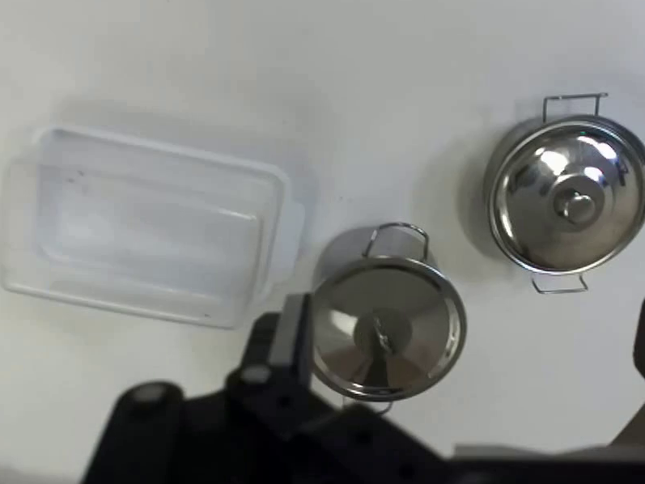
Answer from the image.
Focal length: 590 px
How far are pixel (x=442, y=122) and the round white table at (x=327, y=46) from each other?

Somewhere around 8.6 centimetres.

Where along the depth axis is the round white table at (x=327, y=46), counting from the camera?

Somewhere near 36.8 centimetres.

I'm wondering how far pixel (x=613, y=91) is from the silver lid at (x=553, y=225).

My estimate is 9.7 centimetres.

Which is further off, the silver lid at (x=553, y=225) or pixel (x=155, y=408)?

The silver lid at (x=553, y=225).

Straight-line distance, pixel (x=19, y=229) to pixel (x=346, y=320)?

Roughly 23.5 centimetres.

ok so pixel (x=19, y=229) and pixel (x=611, y=56), which one is further away from the camera in this shot

It would be pixel (x=19, y=229).

How far off is pixel (x=155, y=408) from pixel (x=611, y=56)?

It comes to 35.6 centimetres.

Is pixel (x=346, y=320) in excess of 50 centimetres from the lens?

Nope.

